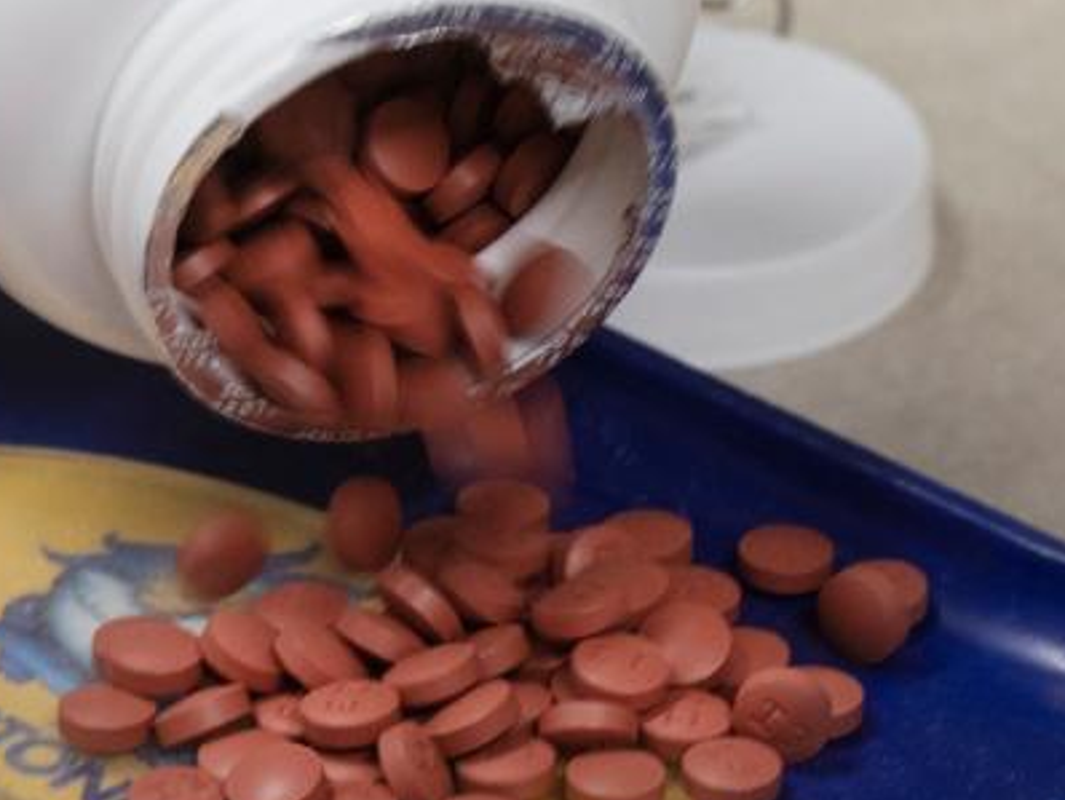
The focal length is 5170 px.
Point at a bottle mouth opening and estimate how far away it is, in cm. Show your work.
Pixel: (565, 215)
Edges: (153, 327), (662, 97)
Span in the image = √((662 − 153)² + (327 − 97)²) = 559 px
True span ≈ 5.1 cm
Depth = focal length × true span / span in the image = 5170 × 5.1 / 559 = 47.2 cm
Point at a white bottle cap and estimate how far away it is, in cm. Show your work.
Pixel: (785, 207)
Edges: (726, 367), (836, 57)
Span in the image = √((836 − 726)² + (367 − 57)²) = 329 px
True span ≈ 3.7 cm
Depth = focal length × true span / span in the image = 5170 × 3.7 / 329 = 58.1 cm
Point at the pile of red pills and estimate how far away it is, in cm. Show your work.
Pixel: (477, 680)
Edges: (60, 721), (903, 640)
Span in the image = √((903 − 60)² + (721 − 640)²) = 847 px
True span ≈ 8.1 cm
Depth = focal length × true span / span in the image = 5170 × 8.1 / 847 = 49.4 cm
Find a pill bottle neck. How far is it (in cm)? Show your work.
Pixel: (362, 17)
Edges: (100, 151), (646, 60)
Span in the image = √((646 − 100)² + (151 − 60)²) = 554 px
True span ≈ 4.9 cm
Depth = focal length × true span / span in the image = 5170 × 4.9 / 554 = 45.7 cm
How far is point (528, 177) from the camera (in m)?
0.486
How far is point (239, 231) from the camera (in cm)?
48.2
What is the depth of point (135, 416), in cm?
53.8
